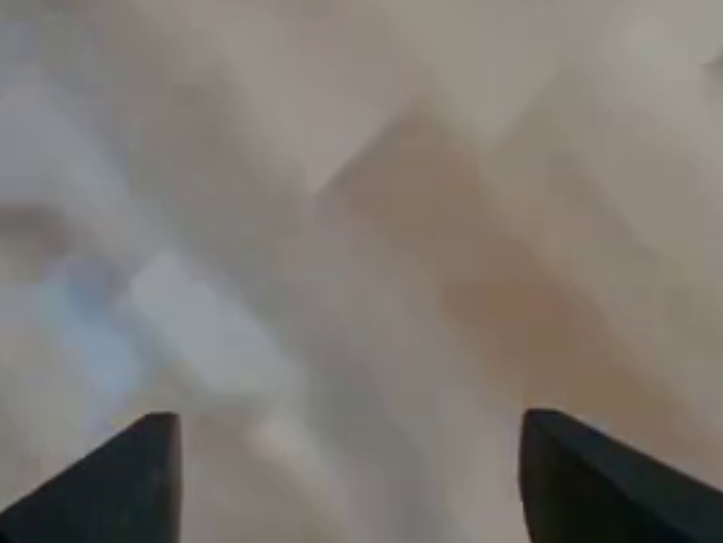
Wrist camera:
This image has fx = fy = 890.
**what's the real distance point [491, 78] to point [557, 514]
In inches, please.**
Approximately 6.2 inches

**How much extra depth does point [34, 61] have over point [557, 514] (inches)?**
Approximately 6.3 inches

**Distance of point [362, 385] from the lens (inches)?**
Approximately 9.4 inches

**What's the camera's distance to point [491, 78] (inches)?**
Approximately 9.2 inches

**If you measured straight from point [527, 239] to point [362, 385] with a ruler, what would you get (inches)?**
Approximately 2.3 inches

**Depth to point [187, 138], please. In inches, please.**
Approximately 9.8 inches

**What distance separates point [551, 242] from the camera (inches)?**
Approximately 9.1 inches

**Give the depth of point [527, 239] relative to the camera. In inches, please.**
Approximately 9.2 inches

